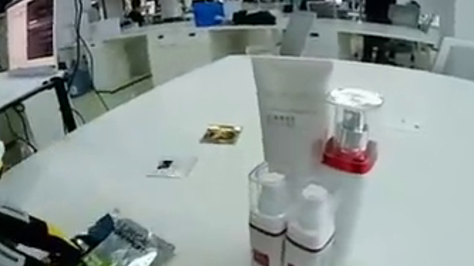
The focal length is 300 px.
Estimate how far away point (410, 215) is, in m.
0.307
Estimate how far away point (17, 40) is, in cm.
70.3
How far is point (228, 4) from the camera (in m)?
2.843
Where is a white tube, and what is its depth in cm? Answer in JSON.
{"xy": [291, 86], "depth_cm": 20.8}
